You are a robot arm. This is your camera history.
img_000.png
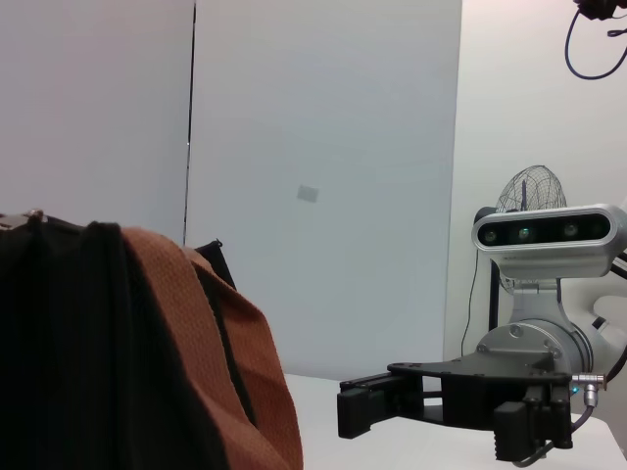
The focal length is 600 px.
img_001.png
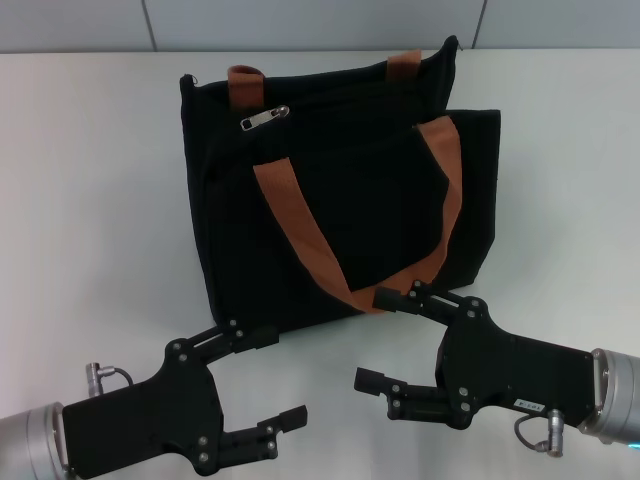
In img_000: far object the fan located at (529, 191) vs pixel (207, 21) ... The fan located at (529, 191).
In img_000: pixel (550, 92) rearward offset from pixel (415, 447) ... 176 centimeters.
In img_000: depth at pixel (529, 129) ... 238 centimeters.
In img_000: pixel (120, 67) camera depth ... 76 centimeters.
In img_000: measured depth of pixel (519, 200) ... 239 centimeters.
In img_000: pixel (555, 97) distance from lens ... 234 centimeters.
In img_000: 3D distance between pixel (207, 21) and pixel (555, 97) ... 184 centimeters.
